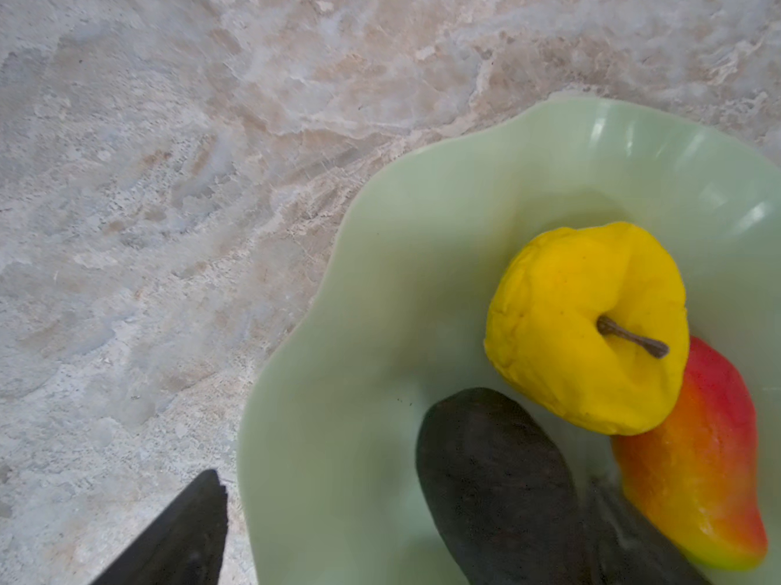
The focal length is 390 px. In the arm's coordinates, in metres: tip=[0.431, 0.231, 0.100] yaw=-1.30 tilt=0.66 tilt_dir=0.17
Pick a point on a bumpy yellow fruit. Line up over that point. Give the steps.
Bumpy yellow fruit: pixel (561, 335)
Going straight down, the gripper lands at: (404, 432)
Error right in the picture ≈ 0.047 m
Error up in the picture ≈ 0.035 m
Picture right, in the arm's axes = (cos(yaw), sin(yaw)) = (cos(-1.30), sin(-1.30)) = (0.267, -0.964)
Picture up, in the arm's axes = (-sin(yaw), cos(yaw)) = (0.964, 0.267)
Move = error right * picture right + error up * picture up = 0.047 * (0.267, -0.964) + 0.035 * (0.964, 0.267) = (0.046, -0.036) m
New position = tip + move = (0.431, 0.231) + (0.046, -0.036) = (0.477, 0.195) m
Length of the move = sqrt(0.046^2 + (-0.036)^2) = 0.058 m
Lined up before moving (within 0.02 m)? 0.058 >= 0.02, so no
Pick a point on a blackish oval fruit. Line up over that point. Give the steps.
Blackish oval fruit: pixel (496, 493)
Going straight down, the gripper lands at: (404, 432)
Error right in the picture ≈ 0.026 m
Error up in the picture ≈ -0.008 m
Picture right, in the arm's axes = (cos(yaw), sin(yaw)) = (cos(-1.30), sin(-1.30)) = (0.267, -0.964)
Picture up, in the arm's axes = (-sin(yaw), cos(yaw)) = (0.964, 0.267)
Move = error right * picture right + error up * picture up = 0.026 * (0.267, -0.964) + (-0.008) * (0.964, 0.267) = (-0.001, -0.027) m
New position = tip + move = (0.431, 0.231) + (-0.001, -0.027) = (0.430, 0.204) m
Length of the move = sqrt((-0.001)^2 + (-0.027)^2) = 0.027 m
Lined up before moving (within 0.02 m)? 0.027 >= 0.02, so no
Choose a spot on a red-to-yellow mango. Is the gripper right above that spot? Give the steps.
Red-to-yellow mango: pixel (701, 462)
Going straight down, the gripper lands at: (404, 432)
Error right in the picture ≈ 0.102 m
Error up in the picture ≈ -0.006 m
Picture right, in the arm's axes = (cos(yaw), sin(yaw)) = (cos(-1.30), sin(-1.30)) = (0.267, -0.964)
Picture up, in the arm's axes = (-sin(yaw), cos(yaw)) = (0.964, 0.267)
Move = error right * picture right + error up * picture up = 0.102 * (0.267, -0.964) + (-0.006) * (0.964, 0.267) = (0.021, -0.100) m
New position = tip + move = (0.431, 0.231) + (0.021, -0.100) = (0.452, 0.131) m
Length of the move = sqrt(0.021^2 + (-0.100)^2) = 0.102 m
Lined up (within 0.02 m)? 0.102 >= 0.02, so no
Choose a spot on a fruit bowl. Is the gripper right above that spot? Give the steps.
Fruit bowl: pixel (603, 154)
Going straight down, the gripper lands at: (404, 432)
Error right in the picture ≈ 0.069 m
Error up in the picture ≈ 0.095 m
Picture right, in the arm's axes = (cos(yaw), sin(yaw)) = (cos(-1.30), sin(-1.30)) = (0.267, -0.964)
Picture up, in the arm's axes = (-sin(yaw), cos(yaw)) = (0.964, 0.267)
Move = error right * picture right + error up * picture up = 0.069 * (0.267, -0.964) + 0.095 * (0.964, 0.267) = (0.110, -0.041) m
New position = tip + move = (0.431, 0.231) + (0.110, -0.041) = (0.541, 0.190) m
Length of the move = sqrt(0.110^2 + (-0.041)^2) = 0.117 m
Lined up (within 0.02 m)? 0.117 >= 0.02, so no
